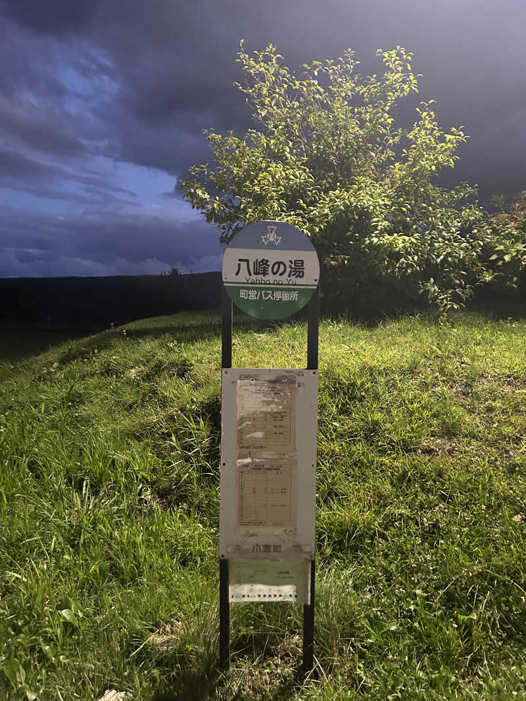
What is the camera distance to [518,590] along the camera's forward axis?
2.86 m

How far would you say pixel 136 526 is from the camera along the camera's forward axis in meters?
3.45

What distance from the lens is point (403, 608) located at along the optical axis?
2.87 meters

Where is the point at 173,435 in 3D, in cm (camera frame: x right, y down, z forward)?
(-86, 81, 455)

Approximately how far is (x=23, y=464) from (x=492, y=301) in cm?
869

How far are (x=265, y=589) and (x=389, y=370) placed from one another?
129 inches

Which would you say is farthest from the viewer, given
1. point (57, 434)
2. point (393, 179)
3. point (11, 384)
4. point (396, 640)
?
point (393, 179)

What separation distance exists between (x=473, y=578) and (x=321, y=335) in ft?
14.9

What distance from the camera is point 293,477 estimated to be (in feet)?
7.97

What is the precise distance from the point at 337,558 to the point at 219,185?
836 centimetres

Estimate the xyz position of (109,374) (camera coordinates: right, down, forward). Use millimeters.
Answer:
(-2310, 356, 7125)

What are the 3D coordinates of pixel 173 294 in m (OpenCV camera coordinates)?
(-6.21, -3.90, 33.00)

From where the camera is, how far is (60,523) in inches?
137

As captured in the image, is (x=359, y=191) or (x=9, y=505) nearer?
(x=9, y=505)

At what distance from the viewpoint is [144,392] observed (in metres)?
5.83

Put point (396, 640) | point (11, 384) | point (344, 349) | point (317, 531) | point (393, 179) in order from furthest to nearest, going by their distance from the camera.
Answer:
point (393, 179)
point (11, 384)
point (344, 349)
point (317, 531)
point (396, 640)

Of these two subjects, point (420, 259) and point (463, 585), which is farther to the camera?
point (420, 259)

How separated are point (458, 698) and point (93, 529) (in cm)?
251

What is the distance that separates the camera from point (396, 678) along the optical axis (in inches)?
97.3

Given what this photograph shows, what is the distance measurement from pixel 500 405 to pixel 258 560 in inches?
127

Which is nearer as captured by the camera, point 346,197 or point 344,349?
point 344,349

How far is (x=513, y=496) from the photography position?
3543 mm

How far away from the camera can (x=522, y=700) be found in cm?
231
